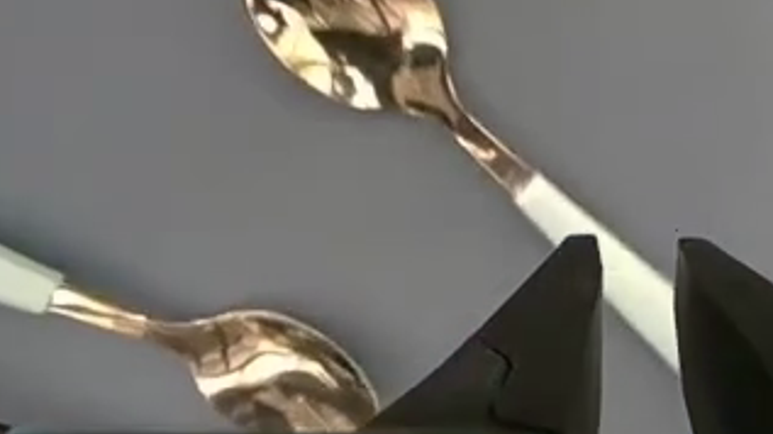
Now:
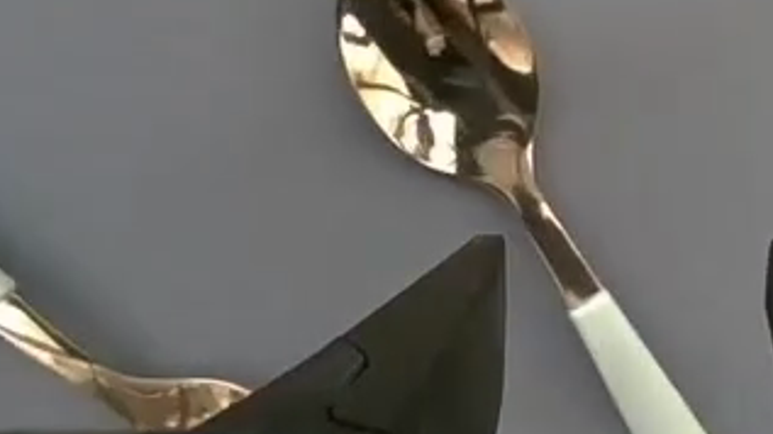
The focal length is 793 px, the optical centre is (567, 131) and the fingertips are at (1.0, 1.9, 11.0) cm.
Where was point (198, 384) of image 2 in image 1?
[230, 317]
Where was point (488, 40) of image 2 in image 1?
out of view
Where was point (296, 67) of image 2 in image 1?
[220, 45]
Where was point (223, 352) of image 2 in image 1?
[240, 285]
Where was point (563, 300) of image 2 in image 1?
[505, 191]
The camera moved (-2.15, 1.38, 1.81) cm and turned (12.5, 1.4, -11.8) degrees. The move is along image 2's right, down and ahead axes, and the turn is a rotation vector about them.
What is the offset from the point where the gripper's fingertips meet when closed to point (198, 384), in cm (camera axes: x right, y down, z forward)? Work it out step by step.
Same point in image 1: (230, 317)
Lens distortion: small
Corrected for the turn = (230, 317) rotated by (-12.5, -1.4, 11.8) degrees = (130, 431)
Shift in x = 130 − 198 = -68 px
Pixels from centre = 130 − 567 = -437 px
Depth = (focal length × move right − pixels from centre × move ahead) / shift = (793 × (-2.15) − (-437) × 1.81) / (-68) = (-1704.95 − (-790.97)) / (-68) = -913.98 / (-68) = 13.4 cm
Right of the camera = (x − centre x) × depth / focal length = (198 − 567) × 13.4 / 793 = -6.2 cm
Down from the camera = (y − centre y) × depth / focal length = (384 − 131) × 13.4 / 793 = 4.3 cm
Offset = (right, down, depth) − fingertips = (-6.2, 4.3, 13.4) − (1.0, 1.9, 11.0) = (-7.2, 2.4, 2.4) cm
Between the fingers? no
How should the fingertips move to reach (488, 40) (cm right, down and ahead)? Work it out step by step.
Same point in image 1: out of view, so can't triangulate
Estimated depth ≈ 12.8 cm
Right of the camera = (x − centre x) × depth / focal length = (488 − 567) × 12.8 / 793 = -1.3 cm
Down from the camera = (y − centre y) × depth / focal length = (40 − 131) × 12.8 / 793 = -1.5 cm
Offset = (right, down, depth) − fingertips = (-1.3, -1.5, 12.8) − (1.0, 1.9, 11.0) = (-2.3, -3.4, 1.8) cm
Between the fingers? no
